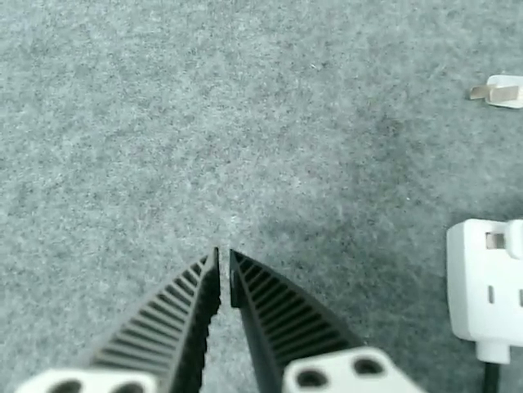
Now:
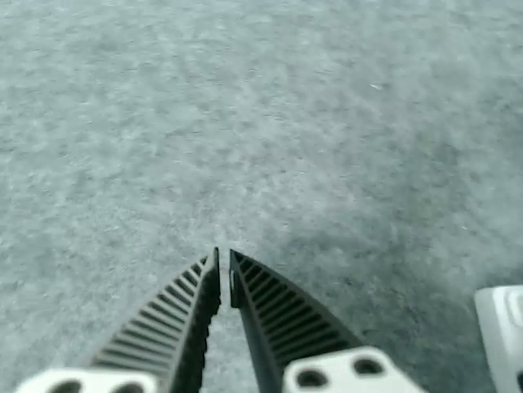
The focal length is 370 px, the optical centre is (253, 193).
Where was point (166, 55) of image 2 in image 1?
[101, 53]
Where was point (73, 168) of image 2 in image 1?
[16, 179]
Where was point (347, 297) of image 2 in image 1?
[300, 280]
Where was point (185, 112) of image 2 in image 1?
[126, 110]
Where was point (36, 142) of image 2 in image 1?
out of view
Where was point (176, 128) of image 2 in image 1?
[118, 128]
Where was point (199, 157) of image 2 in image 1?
[144, 155]
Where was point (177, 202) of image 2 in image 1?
[126, 203]
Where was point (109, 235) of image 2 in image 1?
[59, 243]
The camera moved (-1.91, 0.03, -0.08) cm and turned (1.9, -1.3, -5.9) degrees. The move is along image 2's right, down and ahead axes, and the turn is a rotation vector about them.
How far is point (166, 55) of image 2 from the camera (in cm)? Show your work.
In image 1: (101, 53)
Lens distortion: small
Without the rotation = (101, 53) rotated by (-1.9, 1.3, 5.9) degrees = (127, 54)
Parallax in x = 127 − 166 = -39 px
Pixels from centre = 127 − 253 = -126 px
Depth = (focal length × move right − pixels from centre × move ahead) ÷ parallax = (370 × (-1.91) − (-126) × (-0.08)) ÷ (-39) = (-706.7 − 10.08) ÷ (-39) = -716.78 ÷ (-39) = 18.4 cm
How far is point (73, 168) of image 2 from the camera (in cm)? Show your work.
In image 1: (16, 179)
Lens distortion: small
Without the rotation = (16, 179) rotated by (-1.9, 1.3, 5.9) degrees = (30, 168)
Parallax in x = 30 − 73 = -43 px
Pixels from centre = 30 − 253 = -223 px
Depth = (focal length × move right − pixels from centre × move ahead) ÷ parallax = (370 × (-1.91) − (-223) × (-0.08)) ÷ (-43) = (-706.7 − 17.84) ÷ (-43) = -724.54 ÷ (-43) = 16.8 cm
